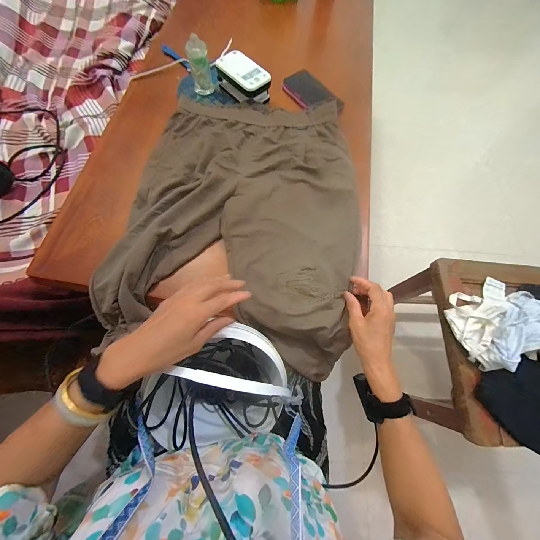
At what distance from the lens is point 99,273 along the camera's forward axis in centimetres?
41.5

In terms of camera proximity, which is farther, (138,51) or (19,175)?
(138,51)

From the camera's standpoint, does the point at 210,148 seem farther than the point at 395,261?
No

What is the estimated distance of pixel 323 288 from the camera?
42.7 cm

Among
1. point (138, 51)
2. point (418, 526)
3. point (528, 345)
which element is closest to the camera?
point (418, 526)

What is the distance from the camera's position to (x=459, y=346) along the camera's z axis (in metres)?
0.483

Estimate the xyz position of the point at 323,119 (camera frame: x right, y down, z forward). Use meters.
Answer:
(0.124, -0.346, 0.547)

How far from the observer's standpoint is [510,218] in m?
1.106

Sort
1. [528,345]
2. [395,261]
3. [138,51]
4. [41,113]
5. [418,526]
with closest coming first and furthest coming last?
[418,526] → [528,345] → [41,113] → [138,51] → [395,261]

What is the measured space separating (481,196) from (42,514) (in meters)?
1.713

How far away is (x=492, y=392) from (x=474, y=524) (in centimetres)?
63.0

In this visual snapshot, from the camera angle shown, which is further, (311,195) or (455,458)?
(455,458)

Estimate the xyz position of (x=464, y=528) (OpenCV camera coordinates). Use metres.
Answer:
(0.594, 0.790, 0.727)

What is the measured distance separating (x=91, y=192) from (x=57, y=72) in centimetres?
56.1

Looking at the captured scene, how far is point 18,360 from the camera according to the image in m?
0.429

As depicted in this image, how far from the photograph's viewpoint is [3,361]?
40.7 cm

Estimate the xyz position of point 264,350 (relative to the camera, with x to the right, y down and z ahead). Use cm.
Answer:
(-0.9, 13.3, 39.4)

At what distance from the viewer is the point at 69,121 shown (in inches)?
24.78

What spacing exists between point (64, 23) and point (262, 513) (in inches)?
54.05

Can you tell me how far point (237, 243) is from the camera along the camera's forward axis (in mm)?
447

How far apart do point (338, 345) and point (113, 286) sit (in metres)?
0.399

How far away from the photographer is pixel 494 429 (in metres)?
0.432

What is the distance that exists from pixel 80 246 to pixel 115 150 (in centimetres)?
24.0
